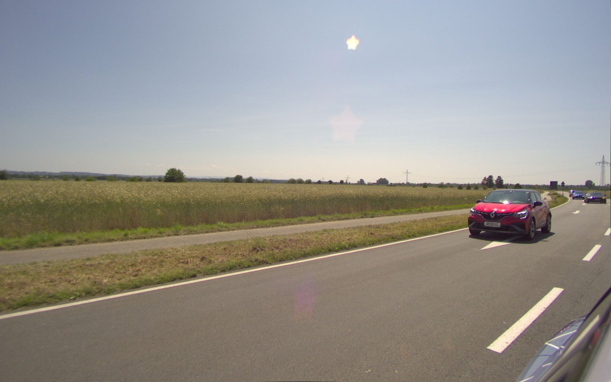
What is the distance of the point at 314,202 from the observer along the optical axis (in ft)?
58.1

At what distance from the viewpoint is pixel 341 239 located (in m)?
9.10

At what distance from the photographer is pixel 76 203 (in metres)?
11.2

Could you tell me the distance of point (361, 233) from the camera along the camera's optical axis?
10.4 m

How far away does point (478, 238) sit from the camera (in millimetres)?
9913

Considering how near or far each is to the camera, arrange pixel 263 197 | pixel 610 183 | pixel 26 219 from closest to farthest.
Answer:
pixel 26 219 < pixel 263 197 < pixel 610 183

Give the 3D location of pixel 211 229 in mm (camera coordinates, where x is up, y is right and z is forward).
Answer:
(-1522, -3386, 11868)

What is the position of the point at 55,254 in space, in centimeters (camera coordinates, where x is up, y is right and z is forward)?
(-157, -595, 764)

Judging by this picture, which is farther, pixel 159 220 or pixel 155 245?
pixel 159 220

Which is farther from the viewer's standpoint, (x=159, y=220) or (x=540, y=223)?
(x=159, y=220)

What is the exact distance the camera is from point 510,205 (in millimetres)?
10059

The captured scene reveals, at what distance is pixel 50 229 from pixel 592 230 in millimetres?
19392

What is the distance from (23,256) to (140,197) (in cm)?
557

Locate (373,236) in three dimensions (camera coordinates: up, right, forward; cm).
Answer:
(-143, 216, 945)

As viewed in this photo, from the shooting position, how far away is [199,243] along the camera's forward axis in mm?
9246

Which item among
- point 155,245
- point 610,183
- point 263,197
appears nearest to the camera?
point 155,245

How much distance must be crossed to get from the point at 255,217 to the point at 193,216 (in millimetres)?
2887

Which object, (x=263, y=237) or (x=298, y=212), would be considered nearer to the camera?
(x=263, y=237)

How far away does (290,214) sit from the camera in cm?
1675

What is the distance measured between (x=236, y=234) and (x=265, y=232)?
1.10 m

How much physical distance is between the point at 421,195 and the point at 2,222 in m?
24.8

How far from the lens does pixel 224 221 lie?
13.0 metres

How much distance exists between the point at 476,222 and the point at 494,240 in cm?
102
